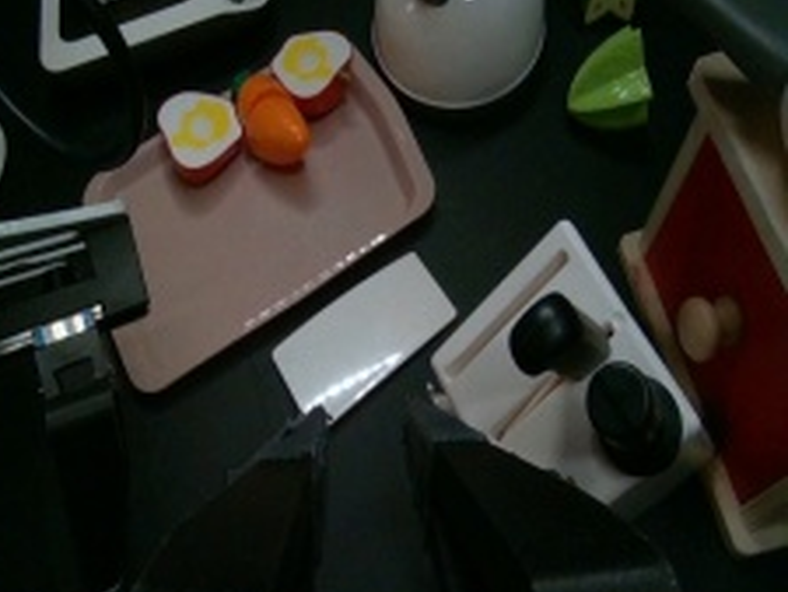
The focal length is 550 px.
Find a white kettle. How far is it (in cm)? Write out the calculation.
Position in the image: (474, 5)
Edge pixels: (376, 14), (544, 14)
Size in pixels = 544 - 376 = 168 px
Real size ≈ 11.5 cm
Depth = focal length * real size / size in pixels = 550 * 11.5 / 168 = 37.6 cm
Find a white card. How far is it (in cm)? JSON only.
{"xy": [369, 338], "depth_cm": 33.4}
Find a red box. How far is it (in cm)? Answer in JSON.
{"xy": [716, 303], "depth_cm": 26.3}
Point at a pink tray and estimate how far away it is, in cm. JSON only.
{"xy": [204, 250], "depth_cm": 36.9}
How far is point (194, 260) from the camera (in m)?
0.367
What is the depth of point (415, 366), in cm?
32.8
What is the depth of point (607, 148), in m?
0.372
